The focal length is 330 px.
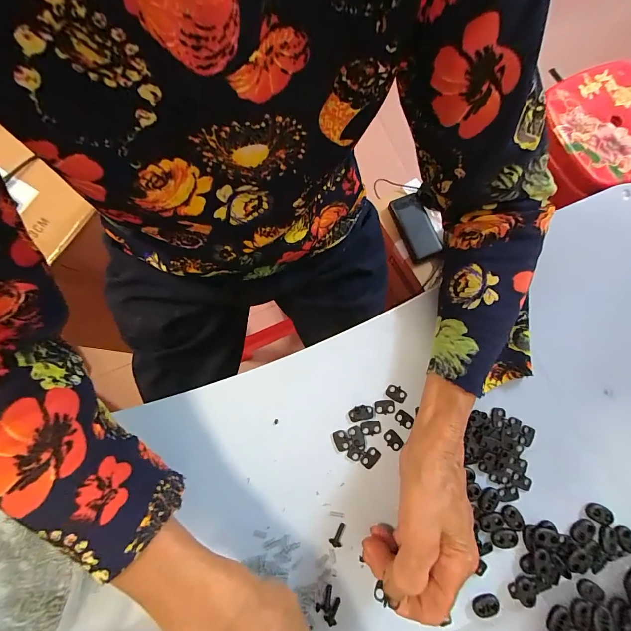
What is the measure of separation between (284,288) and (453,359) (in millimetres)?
254

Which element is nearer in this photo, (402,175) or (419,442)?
(419,442)

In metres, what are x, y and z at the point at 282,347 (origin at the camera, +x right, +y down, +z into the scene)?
(-0.103, 0.100, 1.012)

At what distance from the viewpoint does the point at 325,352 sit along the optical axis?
1.038ft

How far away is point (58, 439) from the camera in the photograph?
0.19m

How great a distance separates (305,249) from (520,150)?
9.64 inches

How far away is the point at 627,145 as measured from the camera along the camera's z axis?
66.8cm

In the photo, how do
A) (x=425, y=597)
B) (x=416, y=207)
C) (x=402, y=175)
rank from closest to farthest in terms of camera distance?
(x=425, y=597) < (x=416, y=207) < (x=402, y=175)

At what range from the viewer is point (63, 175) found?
0.756 feet

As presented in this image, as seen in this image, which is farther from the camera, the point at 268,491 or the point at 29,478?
the point at 268,491

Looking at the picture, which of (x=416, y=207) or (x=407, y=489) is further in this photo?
(x=416, y=207)

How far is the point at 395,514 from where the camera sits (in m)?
0.29

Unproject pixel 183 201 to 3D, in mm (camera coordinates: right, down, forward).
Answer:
(-114, -99, 283)

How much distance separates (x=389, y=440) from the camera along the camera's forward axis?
30.1cm

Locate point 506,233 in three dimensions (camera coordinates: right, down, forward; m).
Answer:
(0.155, -0.067, 0.264)

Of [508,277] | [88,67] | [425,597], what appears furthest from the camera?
[508,277]

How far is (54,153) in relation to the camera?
207mm

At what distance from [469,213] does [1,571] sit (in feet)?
1.62

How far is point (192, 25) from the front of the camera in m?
0.15

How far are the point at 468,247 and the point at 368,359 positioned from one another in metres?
0.13

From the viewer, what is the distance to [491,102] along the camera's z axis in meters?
0.21

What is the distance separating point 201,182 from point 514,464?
1.219 feet

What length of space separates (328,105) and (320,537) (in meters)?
0.35
